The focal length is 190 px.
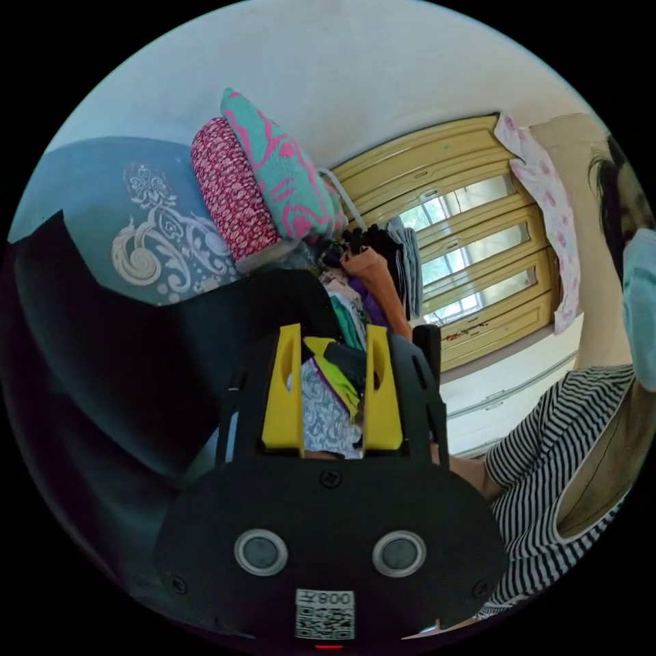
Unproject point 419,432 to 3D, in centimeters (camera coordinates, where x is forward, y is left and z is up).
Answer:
(6.4, -3.5, -3.7)

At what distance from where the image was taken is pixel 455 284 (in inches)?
49.31

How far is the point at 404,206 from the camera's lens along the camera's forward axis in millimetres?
1051

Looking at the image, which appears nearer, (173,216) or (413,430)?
(413,430)

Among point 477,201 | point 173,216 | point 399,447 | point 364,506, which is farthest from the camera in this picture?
point 477,201

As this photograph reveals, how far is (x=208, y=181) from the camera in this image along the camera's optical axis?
0.294 metres

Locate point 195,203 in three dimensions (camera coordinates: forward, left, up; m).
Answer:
(0.306, 0.300, 0.290)

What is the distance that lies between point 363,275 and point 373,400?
402 millimetres

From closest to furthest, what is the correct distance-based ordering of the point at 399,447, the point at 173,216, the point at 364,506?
the point at 364,506, the point at 399,447, the point at 173,216

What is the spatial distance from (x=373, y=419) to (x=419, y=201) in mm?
1423

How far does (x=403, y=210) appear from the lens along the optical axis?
3.503 feet

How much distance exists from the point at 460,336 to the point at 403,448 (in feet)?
5.763

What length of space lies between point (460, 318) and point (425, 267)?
0.531 metres

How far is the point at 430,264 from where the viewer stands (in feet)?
4.036

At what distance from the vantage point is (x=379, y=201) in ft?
3.515

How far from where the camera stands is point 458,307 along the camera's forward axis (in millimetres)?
1340

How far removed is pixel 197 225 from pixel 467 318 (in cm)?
175.8

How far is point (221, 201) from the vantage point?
1.035ft

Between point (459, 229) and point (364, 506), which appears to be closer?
point (364, 506)

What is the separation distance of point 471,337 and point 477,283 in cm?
47.8

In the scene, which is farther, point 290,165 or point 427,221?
point 427,221

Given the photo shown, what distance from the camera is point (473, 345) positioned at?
1.432 m

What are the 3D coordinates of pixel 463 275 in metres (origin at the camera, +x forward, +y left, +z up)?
(1.196, -0.995, 0.443)
